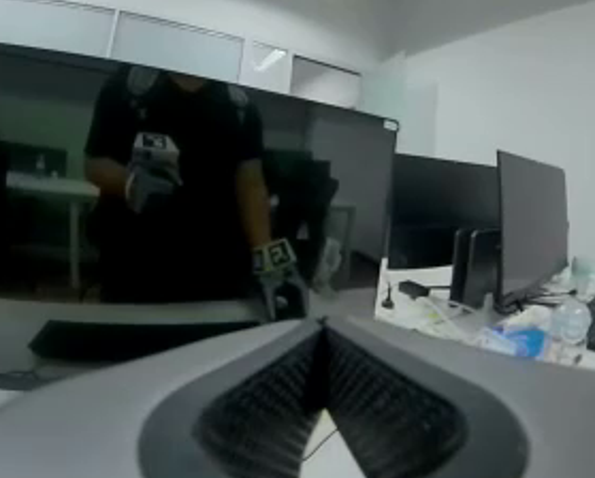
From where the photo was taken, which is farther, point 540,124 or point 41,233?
point 540,124

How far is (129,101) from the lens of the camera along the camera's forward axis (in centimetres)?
27.9

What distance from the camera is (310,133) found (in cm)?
37.2

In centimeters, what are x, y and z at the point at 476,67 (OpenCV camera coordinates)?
(159.6, -145.3, 231.1)

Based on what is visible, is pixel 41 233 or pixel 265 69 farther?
pixel 265 69

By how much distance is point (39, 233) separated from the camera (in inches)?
10.80

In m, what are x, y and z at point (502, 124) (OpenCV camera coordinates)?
(1.658, -0.856, 2.187)

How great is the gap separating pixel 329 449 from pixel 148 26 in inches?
118.33

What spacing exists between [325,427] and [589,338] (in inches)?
27.88

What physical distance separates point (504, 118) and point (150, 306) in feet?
9.078

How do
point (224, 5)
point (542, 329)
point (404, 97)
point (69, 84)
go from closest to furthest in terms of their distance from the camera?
1. point (69, 84)
2. point (542, 329)
3. point (224, 5)
4. point (404, 97)

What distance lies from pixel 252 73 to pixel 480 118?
82.74 inches

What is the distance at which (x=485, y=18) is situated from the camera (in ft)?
7.083

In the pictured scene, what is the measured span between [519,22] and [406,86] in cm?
119.8

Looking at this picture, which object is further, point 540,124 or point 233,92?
point 540,124

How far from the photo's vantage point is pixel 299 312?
1.403 ft

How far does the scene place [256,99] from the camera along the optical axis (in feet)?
1.093

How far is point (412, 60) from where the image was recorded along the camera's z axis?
2934 mm

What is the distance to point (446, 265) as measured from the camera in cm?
107.5

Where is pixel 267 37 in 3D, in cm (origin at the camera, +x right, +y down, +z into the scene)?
(-30.3, -189.9, 264.6)

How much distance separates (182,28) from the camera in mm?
2310

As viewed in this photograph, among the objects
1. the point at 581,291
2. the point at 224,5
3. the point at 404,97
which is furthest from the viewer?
the point at 404,97

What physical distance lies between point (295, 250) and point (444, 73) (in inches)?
120.25
